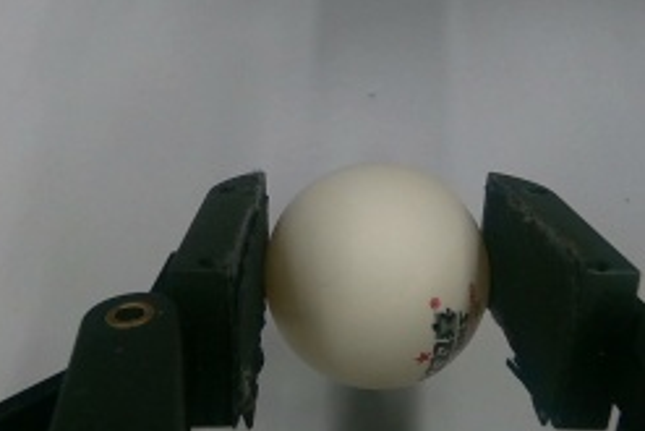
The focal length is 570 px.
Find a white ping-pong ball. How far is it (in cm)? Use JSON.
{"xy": [377, 257], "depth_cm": 7.5}
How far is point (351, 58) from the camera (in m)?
0.184
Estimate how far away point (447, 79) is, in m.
0.179
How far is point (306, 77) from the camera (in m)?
0.181
